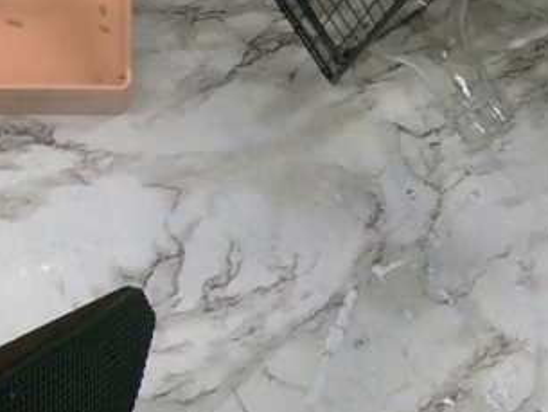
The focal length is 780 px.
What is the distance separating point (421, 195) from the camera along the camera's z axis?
412mm

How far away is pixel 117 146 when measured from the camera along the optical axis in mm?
385

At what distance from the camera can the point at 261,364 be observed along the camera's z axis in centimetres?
38.3

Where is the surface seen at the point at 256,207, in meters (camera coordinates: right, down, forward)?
(-0.007, 0.001, 0.393)

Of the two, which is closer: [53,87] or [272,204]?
[53,87]

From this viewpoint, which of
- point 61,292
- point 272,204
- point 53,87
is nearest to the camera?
point 53,87

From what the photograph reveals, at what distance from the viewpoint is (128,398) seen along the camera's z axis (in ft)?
0.472

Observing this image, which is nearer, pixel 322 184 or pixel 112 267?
pixel 112 267

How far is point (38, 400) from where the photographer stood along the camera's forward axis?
0.110 meters

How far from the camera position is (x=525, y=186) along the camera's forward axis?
0.426 m

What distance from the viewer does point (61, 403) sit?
0.117 meters

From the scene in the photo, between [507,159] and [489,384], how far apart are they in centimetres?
12.5

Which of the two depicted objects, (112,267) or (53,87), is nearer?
(53,87)

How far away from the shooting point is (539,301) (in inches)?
16.40

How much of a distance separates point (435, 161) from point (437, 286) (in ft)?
0.224

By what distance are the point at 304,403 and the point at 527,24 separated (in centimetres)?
25.0

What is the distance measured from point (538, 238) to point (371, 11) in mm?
157

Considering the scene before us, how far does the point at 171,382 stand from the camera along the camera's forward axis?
37.3 cm

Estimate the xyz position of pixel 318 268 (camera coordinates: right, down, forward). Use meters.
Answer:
(0.024, 0.032, 0.395)

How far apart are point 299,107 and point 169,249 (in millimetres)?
97

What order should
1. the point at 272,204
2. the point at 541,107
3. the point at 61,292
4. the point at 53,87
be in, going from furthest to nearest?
the point at 541,107, the point at 272,204, the point at 61,292, the point at 53,87

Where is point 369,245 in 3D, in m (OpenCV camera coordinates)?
(0.050, 0.020, 0.402)

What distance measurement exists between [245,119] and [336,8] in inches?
3.18
